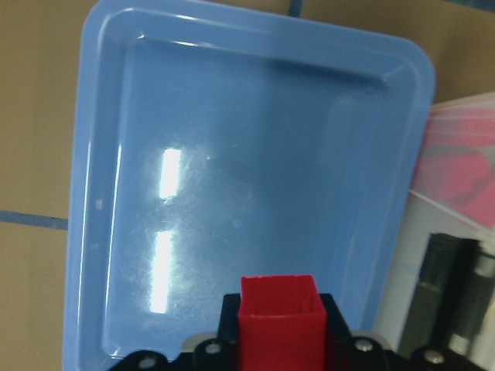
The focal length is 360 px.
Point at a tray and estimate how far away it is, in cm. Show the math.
Position in the image: (233, 154)
Edge pixels: (71, 181), (404, 203)
Size in pixels = √((404 − 71)² + (203 − 181)²) = 334 px
Real size ≈ 25.9 cm
Distance from the camera = focal length × real size ÷ size in pixels = 360 × 25.9 ÷ 334 = 27.9 cm
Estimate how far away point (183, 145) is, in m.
0.290
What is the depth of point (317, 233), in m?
0.314
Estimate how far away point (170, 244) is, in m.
0.306
